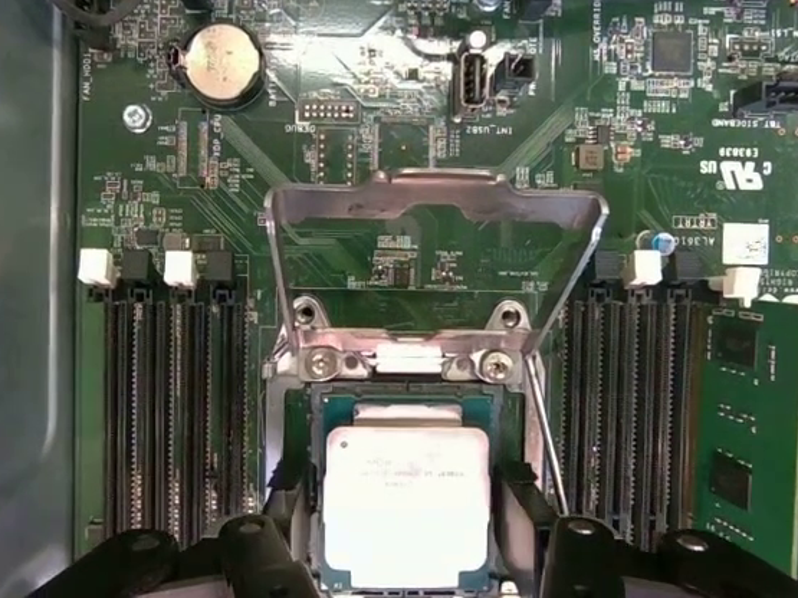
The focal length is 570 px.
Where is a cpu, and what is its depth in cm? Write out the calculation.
Position in the image: (409, 505)
Edges: (322, 507), (489, 507)
Span in the image = 489 - 322 = 167 px
Actual span: about 4.5 cm
Depth = focal length * actual span / span in the image = 570 * 4.5 / 167 = 15.4 cm
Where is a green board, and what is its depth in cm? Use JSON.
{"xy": [388, 68], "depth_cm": 15.5}
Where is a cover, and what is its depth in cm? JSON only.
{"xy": [437, 191], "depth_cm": 9.6}
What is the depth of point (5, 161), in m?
0.127
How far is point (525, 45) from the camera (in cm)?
15.6
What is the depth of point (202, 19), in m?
0.154
